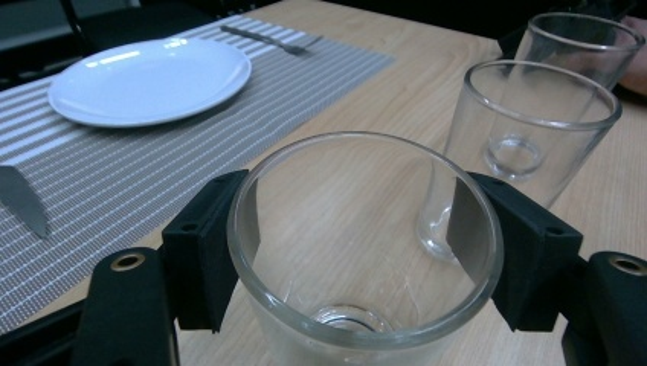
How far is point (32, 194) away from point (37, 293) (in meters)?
0.089

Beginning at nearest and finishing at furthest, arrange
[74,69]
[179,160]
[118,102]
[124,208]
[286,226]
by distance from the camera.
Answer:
[286,226] → [124,208] → [179,160] → [118,102] → [74,69]

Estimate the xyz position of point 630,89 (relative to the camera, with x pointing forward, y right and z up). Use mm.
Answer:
(345, 322, 99)

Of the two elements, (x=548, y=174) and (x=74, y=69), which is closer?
(x=548, y=174)

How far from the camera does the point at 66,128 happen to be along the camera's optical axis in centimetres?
31.1

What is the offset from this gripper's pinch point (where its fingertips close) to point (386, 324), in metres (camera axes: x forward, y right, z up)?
(0.045, 0.021, -0.060)

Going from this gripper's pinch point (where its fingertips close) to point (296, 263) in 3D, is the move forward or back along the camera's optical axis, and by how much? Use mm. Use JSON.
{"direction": "forward", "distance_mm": 21}

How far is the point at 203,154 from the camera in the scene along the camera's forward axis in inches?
11.16

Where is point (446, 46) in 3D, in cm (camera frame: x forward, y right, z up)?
(46.7, 17.4, 19.4)

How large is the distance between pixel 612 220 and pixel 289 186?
25.5 cm

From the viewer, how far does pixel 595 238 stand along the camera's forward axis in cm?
22.3

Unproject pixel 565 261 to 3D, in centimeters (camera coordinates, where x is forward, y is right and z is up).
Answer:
(7.0, 5.1, -1.7)

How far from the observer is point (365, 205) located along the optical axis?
0.125 metres

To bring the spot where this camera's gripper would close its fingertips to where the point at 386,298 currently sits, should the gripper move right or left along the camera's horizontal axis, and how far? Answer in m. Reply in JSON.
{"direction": "right", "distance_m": 0.019}

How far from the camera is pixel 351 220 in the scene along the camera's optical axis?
130 millimetres

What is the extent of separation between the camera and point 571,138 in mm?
130

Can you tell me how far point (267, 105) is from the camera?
0.342 metres

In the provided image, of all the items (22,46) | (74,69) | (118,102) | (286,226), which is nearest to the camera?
(286,226)

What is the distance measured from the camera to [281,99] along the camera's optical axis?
1.153 feet

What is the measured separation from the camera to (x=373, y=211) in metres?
0.126

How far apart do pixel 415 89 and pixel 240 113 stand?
7.73 inches

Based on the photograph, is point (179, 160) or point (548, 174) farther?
point (179, 160)

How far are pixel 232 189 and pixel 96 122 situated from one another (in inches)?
10.77

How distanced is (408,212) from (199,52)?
1.278 ft

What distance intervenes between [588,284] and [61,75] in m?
0.455

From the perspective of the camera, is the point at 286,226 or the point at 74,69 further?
the point at 74,69

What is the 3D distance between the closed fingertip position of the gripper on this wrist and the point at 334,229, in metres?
0.023
